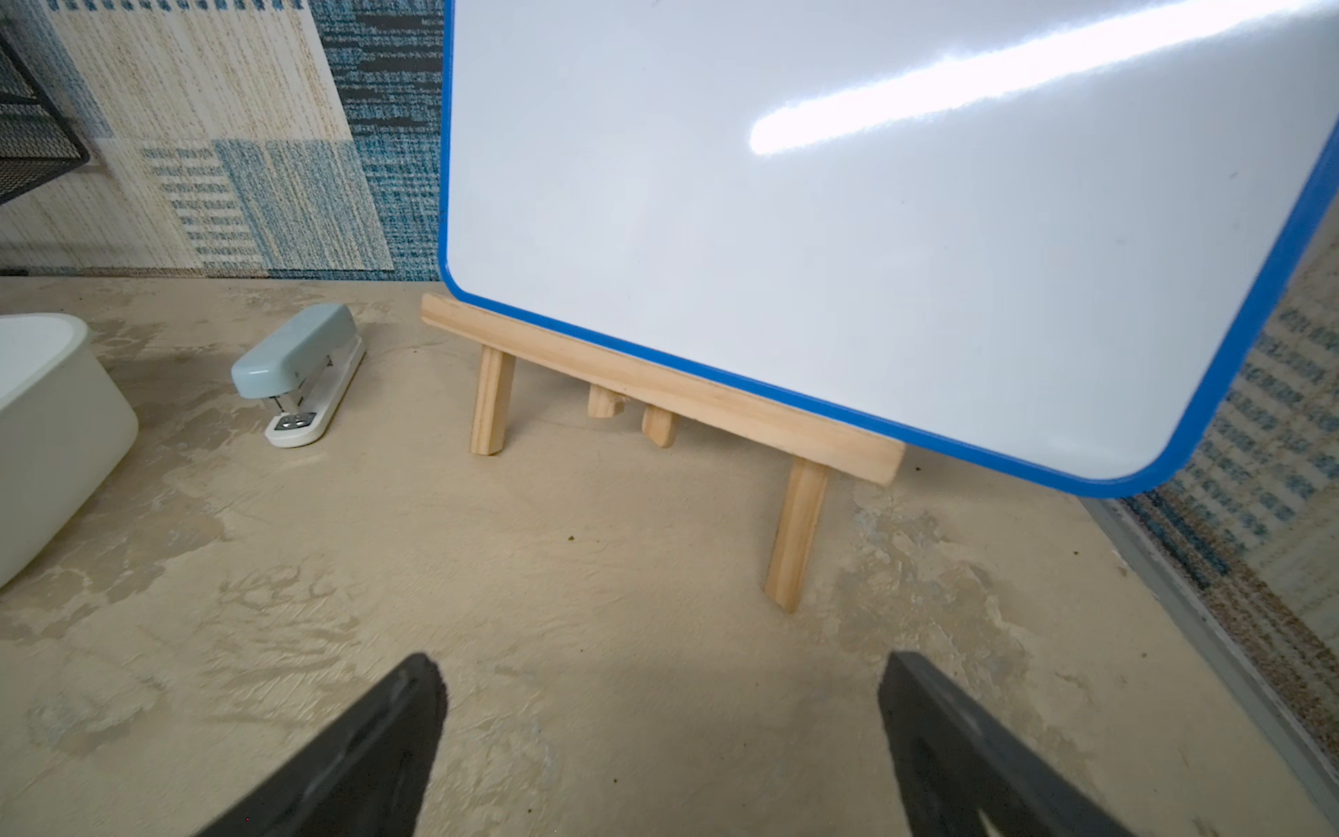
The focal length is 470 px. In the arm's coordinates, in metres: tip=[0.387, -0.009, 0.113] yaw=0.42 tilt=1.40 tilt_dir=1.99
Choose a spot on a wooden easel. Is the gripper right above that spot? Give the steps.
Wooden easel: pixel (798, 430)
Spot straight below the gripper: below the picture
Offset right in the picture ≈ 0.047 m
Offset up in the picture ≈ 0.085 m
Picture right, in the arm's axes = (cos(yaw), sin(yaw)) = (cos(0.42), sin(0.42)) = (0.913, 0.408)
Picture up, in the arm's axes = (-sin(yaw), cos(yaw)) = (-0.408, 0.913)
Move = offset right × picture right + offset up × picture up = 0.047 × (0.913, 0.408) + 0.085 × (-0.408, 0.913) = (0.008, 0.097) m
New position = tip + move = (0.387, -0.009) + (0.008, 0.097) = (0.395, 0.088) m
Length of the move = √(0.008² + 0.097²) = 0.097 m
Lined up (within 0.02 m)? 0.097 ≥ 0.02, so no
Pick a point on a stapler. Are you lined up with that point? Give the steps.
Stapler: pixel (302, 372)
Spot straight below the gripper: below the picture
Offset right in the picture ≈ -0.215 m
Offset up in the picture ≈ 0.187 m
Picture right, in the arm's axes = (cos(yaw), sin(yaw)) = (cos(0.42), sin(0.42)) = (0.913, 0.408)
Picture up, in the arm's axes = (-sin(yaw), cos(yaw)) = (-0.408, 0.913)
Move = offset right × picture right + offset up × picture up = -0.215 × (0.913, 0.408) + 0.187 × (-0.408, 0.913) = (-0.273, 0.083) m
New position = tip + move = (0.387, -0.009) + (-0.273, 0.083) = (0.114, 0.074) m
Length of the move = √((-0.273)² + 0.083²) = 0.285 m
Lined up (within 0.02 m)? 0.285 ≥ 0.02, so no
